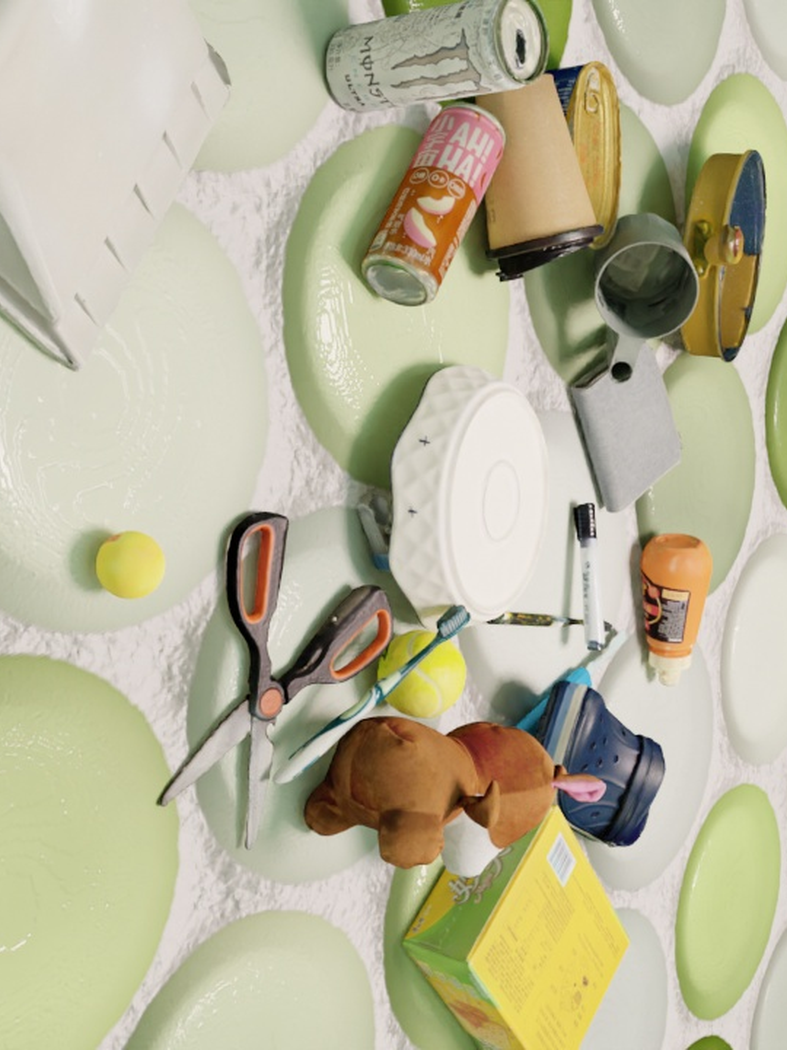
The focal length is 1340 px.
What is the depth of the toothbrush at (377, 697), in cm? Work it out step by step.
Edges: (278, 784), (466, 609)
Real size across the line of sight ≈ 17.9 cm
Apparent size = √((466 − 278)² + (784 − 609)²) = 257 px
Depth = focal length × real size ÷ apparent size = 1340 × 17.9 ÷ 257 = 93.3 cm
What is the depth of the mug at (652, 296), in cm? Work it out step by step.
Edges: (654, 213), (616, 379)
Real size across the line of sight ≈ 14.5 cm
Apparent size = √((654 − 616)² + (379 − 213)²) = 170 px
Depth = focal length × real size ÷ apparent size = 1340 × 14.5 ÷ 170 = 114.3 cm
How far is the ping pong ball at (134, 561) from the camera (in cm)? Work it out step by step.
Edges: (94, 565), (165, 565)
Real size across the line of sight ≈ 4.2 cm
Apparent size = 165 − 94 = 71 px
Depth = focal length × real size ÷ apparent size = 1340 × 4.2 ÷ 71 = 79.3 cm
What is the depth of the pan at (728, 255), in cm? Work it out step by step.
Edges: (731, 153), (715, 357)
Real size across the line of sight ≈ 18.2 cm
Apparent size = √((731 − 715)² + (357 − 153)²) = 205 px
Depth = focal length × real size ÷ apparent size = 1340 × 18.2 ÷ 205 = 119.0 cm
